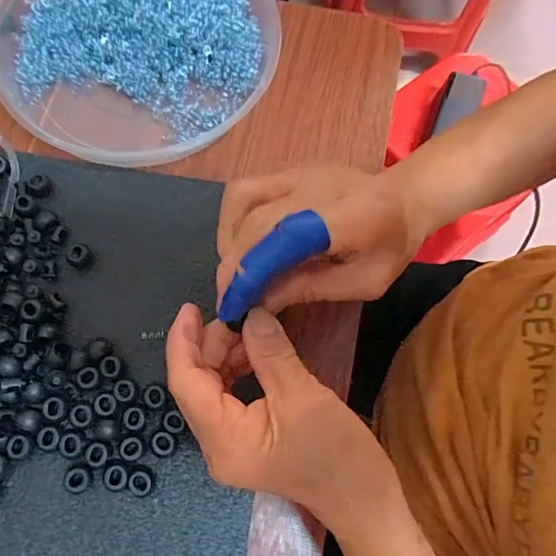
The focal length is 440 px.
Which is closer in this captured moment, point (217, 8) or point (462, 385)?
point (462, 385)

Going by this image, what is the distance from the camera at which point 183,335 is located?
214 mm

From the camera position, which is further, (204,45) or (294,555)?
(204,45)

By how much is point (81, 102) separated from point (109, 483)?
306 millimetres

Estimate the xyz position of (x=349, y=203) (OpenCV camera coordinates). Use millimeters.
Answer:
(28, -33, 207)

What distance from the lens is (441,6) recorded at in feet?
4.29

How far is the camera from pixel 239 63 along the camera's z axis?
1.236 feet

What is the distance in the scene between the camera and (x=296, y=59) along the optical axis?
40.4cm

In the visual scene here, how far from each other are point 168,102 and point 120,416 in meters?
0.26

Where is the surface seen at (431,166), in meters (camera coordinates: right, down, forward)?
(0.089, -0.068, 0.298)

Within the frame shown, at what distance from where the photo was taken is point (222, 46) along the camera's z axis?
1.226 feet

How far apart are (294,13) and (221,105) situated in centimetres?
11.6

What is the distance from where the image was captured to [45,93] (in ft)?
1.16

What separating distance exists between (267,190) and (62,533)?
23.9 cm

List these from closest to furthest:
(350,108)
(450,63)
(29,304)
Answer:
(29,304) < (350,108) < (450,63)

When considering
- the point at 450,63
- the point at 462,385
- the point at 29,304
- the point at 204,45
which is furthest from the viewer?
the point at 450,63

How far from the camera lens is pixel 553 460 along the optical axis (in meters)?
0.27

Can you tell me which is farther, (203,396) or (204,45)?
(204,45)

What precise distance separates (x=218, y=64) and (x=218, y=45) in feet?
0.05

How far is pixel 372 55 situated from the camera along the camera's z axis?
0.43m

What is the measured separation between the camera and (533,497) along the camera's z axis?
0.880 feet

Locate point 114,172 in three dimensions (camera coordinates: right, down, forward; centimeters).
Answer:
(-13.2, -8.4, 33.1)
